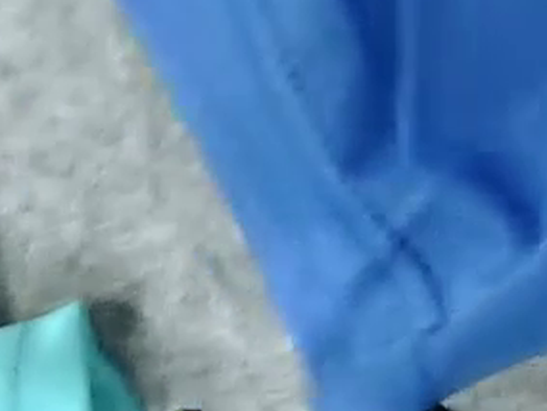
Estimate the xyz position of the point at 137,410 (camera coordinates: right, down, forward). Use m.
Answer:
(-0.027, 0.040, 0.167)

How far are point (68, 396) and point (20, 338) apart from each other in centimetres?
1.5

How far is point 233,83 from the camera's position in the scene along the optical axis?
157 mm

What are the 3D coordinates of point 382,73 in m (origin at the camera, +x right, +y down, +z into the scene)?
(0.019, -0.022, 0.154)

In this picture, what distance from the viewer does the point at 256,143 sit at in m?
0.158

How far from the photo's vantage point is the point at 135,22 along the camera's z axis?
0.159m

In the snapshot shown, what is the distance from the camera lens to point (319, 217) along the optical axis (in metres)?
0.156

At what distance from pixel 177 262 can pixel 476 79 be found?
6.3 cm

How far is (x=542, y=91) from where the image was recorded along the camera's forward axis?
150mm

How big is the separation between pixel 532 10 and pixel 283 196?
0.051 meters

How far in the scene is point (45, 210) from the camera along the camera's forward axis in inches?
6.62

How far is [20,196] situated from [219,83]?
0.149ft

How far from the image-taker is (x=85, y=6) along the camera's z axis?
0.161 meters

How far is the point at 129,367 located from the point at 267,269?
0.036 metres

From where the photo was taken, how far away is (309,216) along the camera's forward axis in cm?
15.7

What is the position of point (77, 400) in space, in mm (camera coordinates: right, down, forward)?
(-33, 33, 145)

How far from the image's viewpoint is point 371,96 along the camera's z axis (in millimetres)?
155

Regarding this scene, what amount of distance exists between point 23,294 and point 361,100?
76 millimetres
